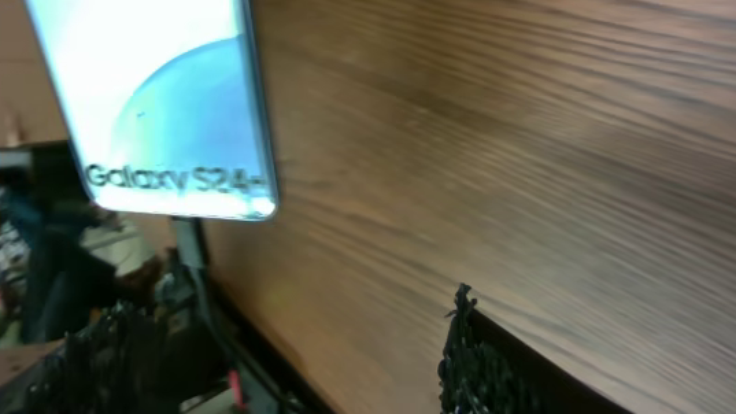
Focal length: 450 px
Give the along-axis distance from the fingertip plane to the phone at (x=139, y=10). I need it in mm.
About 59 mm
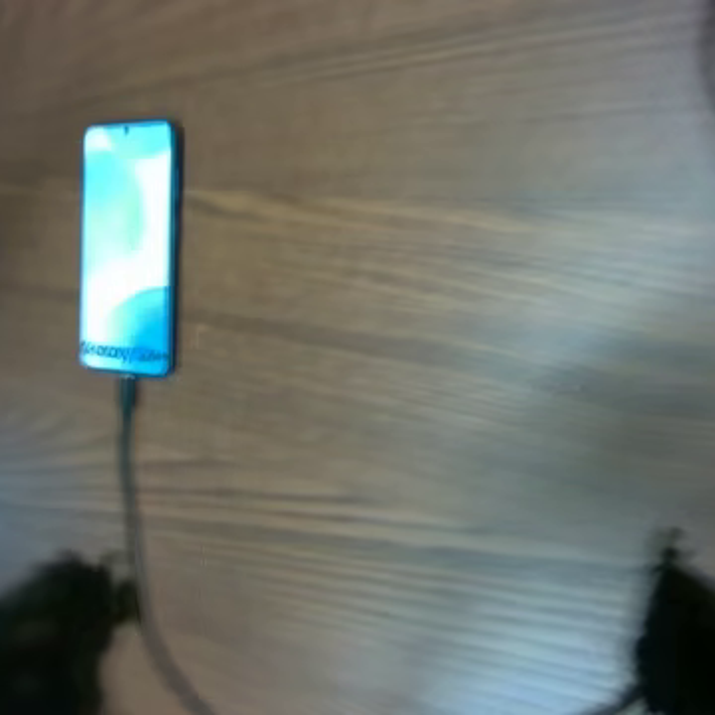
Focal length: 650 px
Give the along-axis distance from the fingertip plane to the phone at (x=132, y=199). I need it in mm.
About 337 mm
